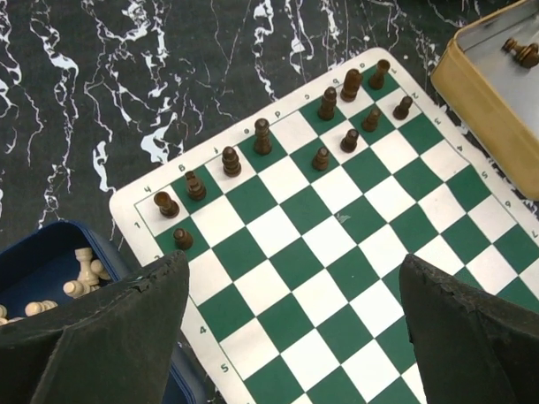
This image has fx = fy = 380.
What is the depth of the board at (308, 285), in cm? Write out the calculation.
Real size ≈ 33.2 cm
Endpoints: (197, 354), (494, 171)
Size in pixels = √((494 - 197)² + (354 - 171)²) = 349 px
Distance = focal length × real size / size in pixels = 380 × 33.2 / 349 = 36.1 cm
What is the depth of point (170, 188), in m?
0.356
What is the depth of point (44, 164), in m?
0.355
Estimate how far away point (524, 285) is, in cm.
35.4
